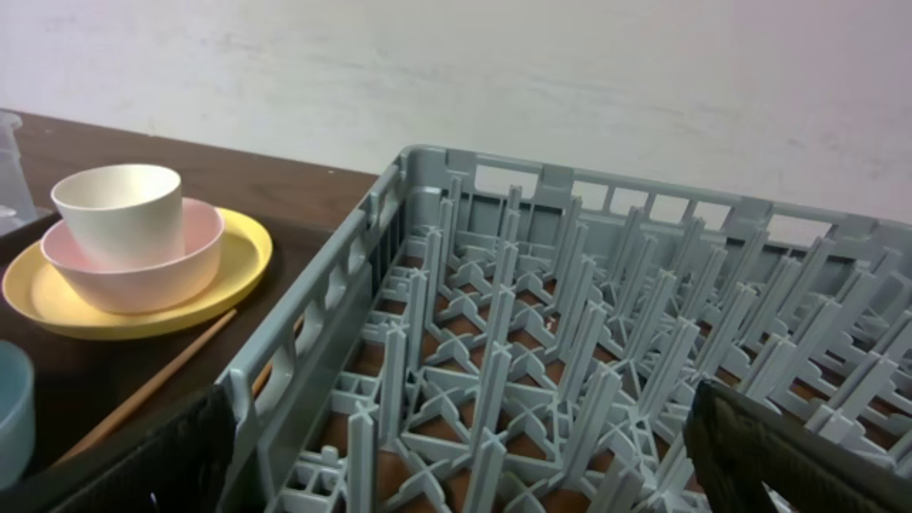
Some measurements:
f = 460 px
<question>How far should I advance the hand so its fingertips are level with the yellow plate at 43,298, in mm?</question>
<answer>Roughly 220 millimetres.</answer>
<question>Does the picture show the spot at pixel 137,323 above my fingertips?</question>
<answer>Yes.</answer>
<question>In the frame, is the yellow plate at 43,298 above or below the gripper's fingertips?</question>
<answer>In the frame, the yellow plate at 43,298 is above the gripper's fingertips.</answer>
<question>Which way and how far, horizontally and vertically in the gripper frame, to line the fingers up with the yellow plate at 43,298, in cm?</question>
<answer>Move the gripper 30.3 centimetres to the left and 9.9 centimetres down.</answer>
